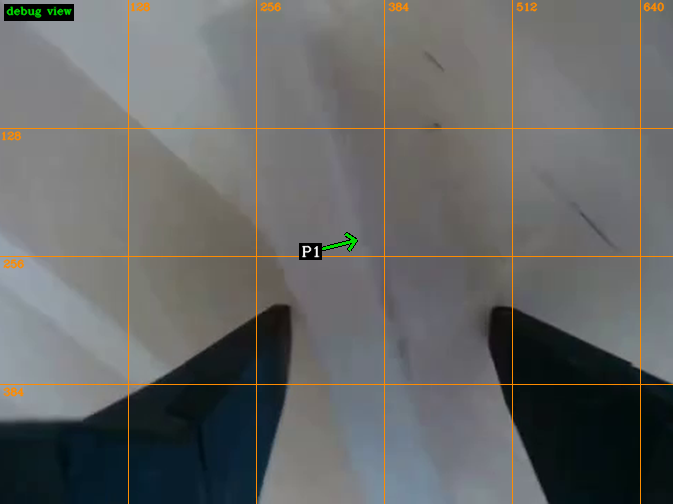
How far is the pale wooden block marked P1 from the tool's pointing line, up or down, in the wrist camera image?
Up: 2.2 cm.
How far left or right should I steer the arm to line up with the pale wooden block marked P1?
Left: 1.0 cm.
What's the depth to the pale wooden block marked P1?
10.6 cm.
